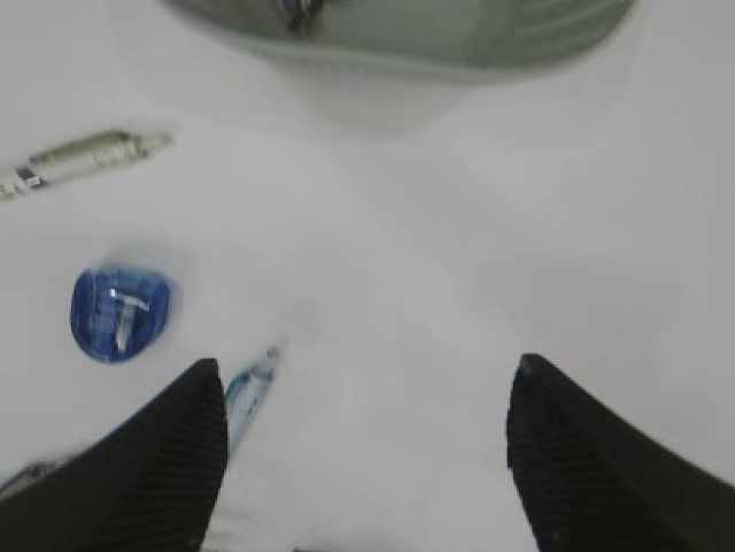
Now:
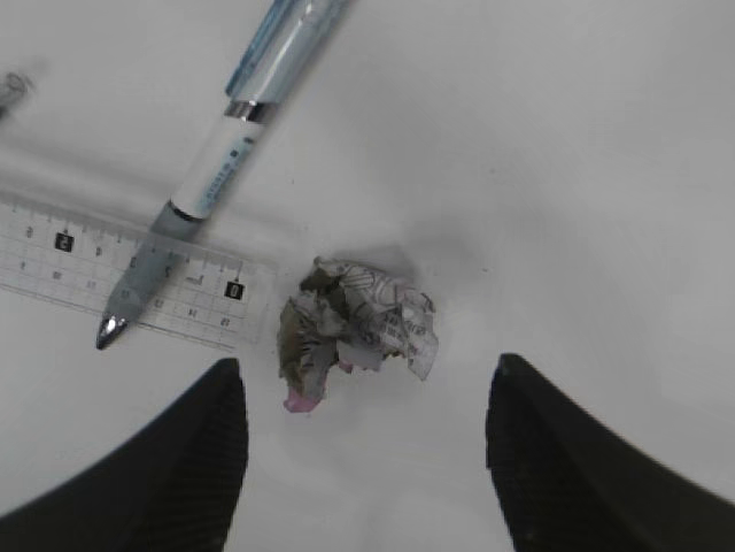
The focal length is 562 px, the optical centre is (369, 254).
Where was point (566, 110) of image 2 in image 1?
[408, 433]
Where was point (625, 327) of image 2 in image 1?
out of view
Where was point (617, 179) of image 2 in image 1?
[448, 468]
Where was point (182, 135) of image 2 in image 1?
hidden
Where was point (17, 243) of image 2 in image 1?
out of view
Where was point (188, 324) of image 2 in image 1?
out of view
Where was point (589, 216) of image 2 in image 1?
[437, 491]
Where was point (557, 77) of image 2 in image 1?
[399, 415]
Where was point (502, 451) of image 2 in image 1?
on the gripper
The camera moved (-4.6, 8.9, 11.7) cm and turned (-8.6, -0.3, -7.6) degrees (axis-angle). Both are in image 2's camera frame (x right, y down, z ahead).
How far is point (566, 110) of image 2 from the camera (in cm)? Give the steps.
Match in image 1: (408, 433)
Lens distortion: small
With the camera's turn undone = (408, 433) rotated by (8.6, 0.3, 7.6) degrees = (392, 348)
Shift in y = 348 − 110 = 238 px
Pixels from centre = 348 − 254 = 94 px
Depth = (focal length × move down − pixels from centre × move ahead) / shift = (562 × 8.9 − 94 × 11.7) / 238 = (5001.8 − 1099.8) / 238 = 3902 / 238 = 16.4 cm
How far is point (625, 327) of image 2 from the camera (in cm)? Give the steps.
Match in image 1: out of view, so can't triangulate
Estimated depth ≈ 18.5 cm
